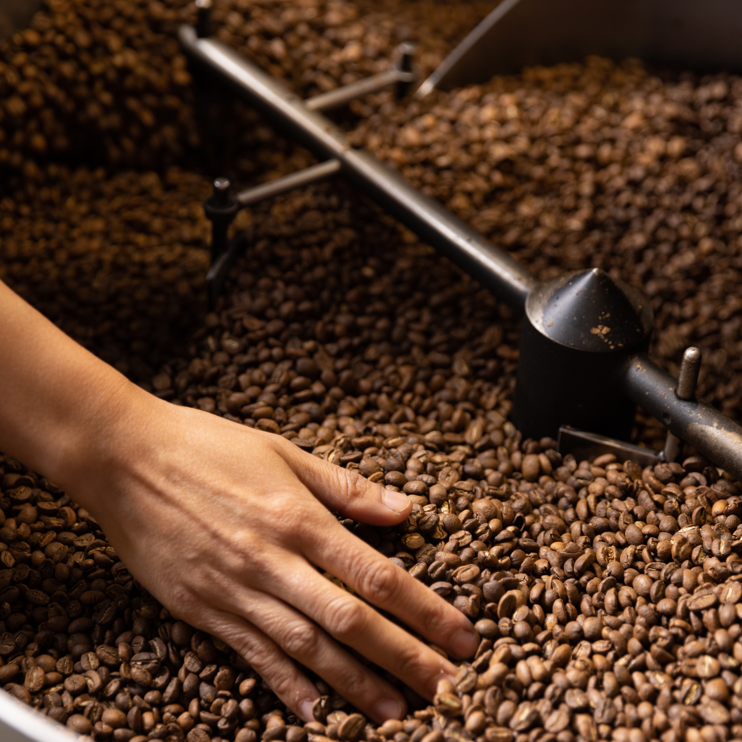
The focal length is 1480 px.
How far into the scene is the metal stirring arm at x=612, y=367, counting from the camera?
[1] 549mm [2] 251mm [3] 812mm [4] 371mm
3
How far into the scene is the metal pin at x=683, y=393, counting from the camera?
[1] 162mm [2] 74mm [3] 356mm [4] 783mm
4
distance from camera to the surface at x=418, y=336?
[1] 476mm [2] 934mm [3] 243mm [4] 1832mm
2
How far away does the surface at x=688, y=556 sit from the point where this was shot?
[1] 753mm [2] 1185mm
1
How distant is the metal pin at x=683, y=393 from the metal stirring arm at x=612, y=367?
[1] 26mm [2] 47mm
2
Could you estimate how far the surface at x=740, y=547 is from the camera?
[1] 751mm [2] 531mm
1
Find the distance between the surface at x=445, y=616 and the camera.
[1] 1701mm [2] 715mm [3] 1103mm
2
